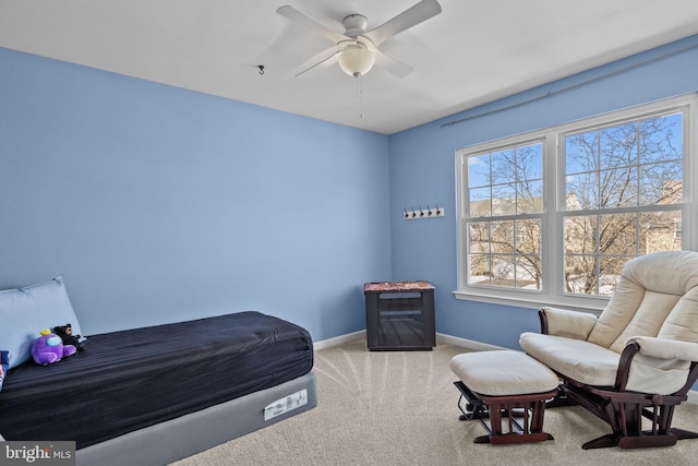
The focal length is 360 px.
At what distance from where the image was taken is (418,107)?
3.64 m

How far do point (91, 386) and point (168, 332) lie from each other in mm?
800

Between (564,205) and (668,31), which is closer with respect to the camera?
(668,31)

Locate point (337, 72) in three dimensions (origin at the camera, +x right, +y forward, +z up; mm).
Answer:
(-88, 2793, 1236)

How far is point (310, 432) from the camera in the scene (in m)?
2.27

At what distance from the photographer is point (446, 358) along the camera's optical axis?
350 cm

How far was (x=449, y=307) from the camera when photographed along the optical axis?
398 centimetres

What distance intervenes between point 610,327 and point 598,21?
6.46 feet

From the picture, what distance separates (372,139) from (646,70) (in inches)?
103

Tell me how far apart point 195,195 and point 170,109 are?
720mm

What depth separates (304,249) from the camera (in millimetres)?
3807

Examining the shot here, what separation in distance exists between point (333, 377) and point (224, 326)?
1.05 meters

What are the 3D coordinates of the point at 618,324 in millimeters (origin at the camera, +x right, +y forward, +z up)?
(1830, 2455, -621)

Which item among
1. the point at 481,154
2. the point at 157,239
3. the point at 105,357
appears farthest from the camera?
the point at 481,154

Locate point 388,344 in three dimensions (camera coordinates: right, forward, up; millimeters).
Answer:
(416, 3785, -1163)

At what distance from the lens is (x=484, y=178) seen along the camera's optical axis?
379 centimetres

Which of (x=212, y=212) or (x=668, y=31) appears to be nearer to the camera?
(x=668, y=31)

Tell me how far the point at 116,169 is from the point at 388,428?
2.66m

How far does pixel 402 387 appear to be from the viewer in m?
2.86

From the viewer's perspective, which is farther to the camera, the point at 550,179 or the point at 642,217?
the point at 550,179

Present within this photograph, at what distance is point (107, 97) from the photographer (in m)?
2.68

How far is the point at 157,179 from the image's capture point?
2.90m

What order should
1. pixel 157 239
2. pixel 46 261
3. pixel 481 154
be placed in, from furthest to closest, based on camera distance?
pixel 481 154 → pixel 157 239 → pixel 46 261
